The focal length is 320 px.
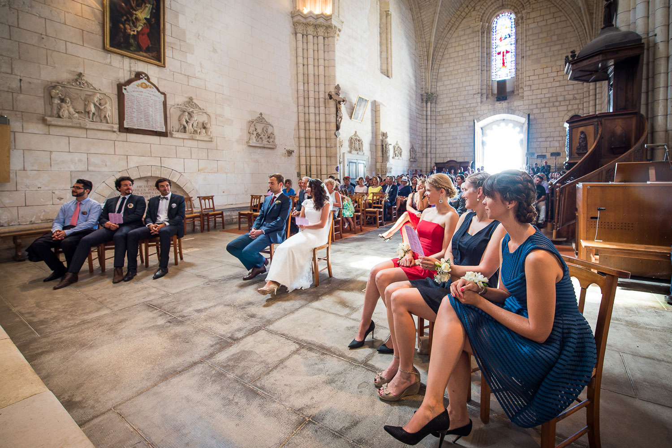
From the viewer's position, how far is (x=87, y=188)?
14.3 ft

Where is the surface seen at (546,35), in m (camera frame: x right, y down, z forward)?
(9.83, -8.80, 14.89)

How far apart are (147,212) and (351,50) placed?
33.0 feet

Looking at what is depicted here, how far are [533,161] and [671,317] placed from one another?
14.8m

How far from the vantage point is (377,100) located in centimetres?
1396

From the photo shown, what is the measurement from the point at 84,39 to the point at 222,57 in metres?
3.06

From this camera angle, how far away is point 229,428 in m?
1.57

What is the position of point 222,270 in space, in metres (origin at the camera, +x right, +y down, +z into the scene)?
(-1.58, 0.64, 4.45)

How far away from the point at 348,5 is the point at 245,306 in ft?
40.5

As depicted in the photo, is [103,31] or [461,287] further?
[103,31]

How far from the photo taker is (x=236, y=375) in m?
2.01

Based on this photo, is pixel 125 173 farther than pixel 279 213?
Yes

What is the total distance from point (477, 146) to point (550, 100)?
3631mm

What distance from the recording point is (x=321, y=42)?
34.5ft

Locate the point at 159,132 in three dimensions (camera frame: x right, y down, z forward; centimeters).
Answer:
(-386, -201, 697)

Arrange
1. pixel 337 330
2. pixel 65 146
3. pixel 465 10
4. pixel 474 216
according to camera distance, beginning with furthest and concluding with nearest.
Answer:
1. pixel 465 10
2. pixel 65 146
3. pixel 337 330
4. pixel 474 216

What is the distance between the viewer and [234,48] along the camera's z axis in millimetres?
8461

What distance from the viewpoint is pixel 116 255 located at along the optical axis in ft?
13.3

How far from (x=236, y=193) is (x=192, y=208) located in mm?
1581

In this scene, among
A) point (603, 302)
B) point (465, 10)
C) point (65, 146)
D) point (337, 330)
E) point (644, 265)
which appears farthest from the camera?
point (465, 10)

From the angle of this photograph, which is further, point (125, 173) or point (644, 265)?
point (125, 173)

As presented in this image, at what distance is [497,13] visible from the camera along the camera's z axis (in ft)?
52.5

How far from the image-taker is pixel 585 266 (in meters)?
1.51
